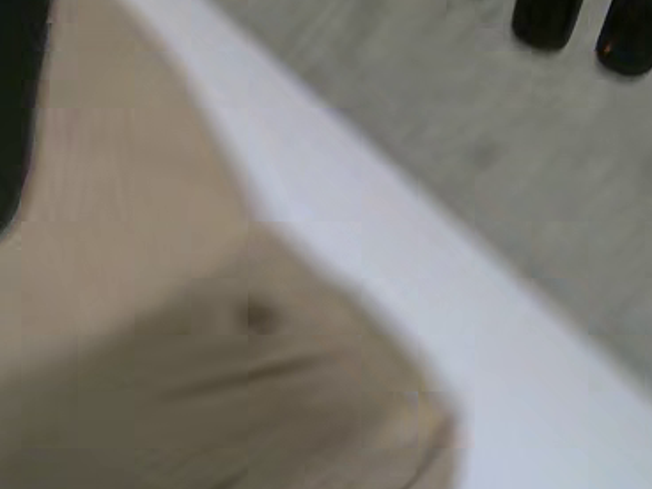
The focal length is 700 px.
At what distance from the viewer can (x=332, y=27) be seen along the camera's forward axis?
669 mm

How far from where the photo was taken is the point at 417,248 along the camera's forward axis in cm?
58.2

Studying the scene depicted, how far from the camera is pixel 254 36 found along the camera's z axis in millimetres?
704

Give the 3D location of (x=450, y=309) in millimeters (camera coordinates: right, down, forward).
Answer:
(95, 48, 532)

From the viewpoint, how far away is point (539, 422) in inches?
18.57

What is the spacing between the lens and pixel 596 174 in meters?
0.60

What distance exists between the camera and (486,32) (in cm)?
60.8

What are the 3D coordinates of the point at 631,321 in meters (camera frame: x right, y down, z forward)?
(0.271, 0.068, 0.613)

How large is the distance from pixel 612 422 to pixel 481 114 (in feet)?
0.93

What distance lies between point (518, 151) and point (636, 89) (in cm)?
11.3

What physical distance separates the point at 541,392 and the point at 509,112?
250mm

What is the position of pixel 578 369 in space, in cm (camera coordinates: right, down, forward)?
(21.1, 10.4, 58.3)

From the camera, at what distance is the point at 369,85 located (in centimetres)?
66.7

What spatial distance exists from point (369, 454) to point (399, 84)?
399 millimetres

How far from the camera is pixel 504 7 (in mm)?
596

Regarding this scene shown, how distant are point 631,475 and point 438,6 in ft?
1.36

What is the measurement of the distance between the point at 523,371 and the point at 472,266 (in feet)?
0.41

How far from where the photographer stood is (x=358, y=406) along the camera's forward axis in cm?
37.3
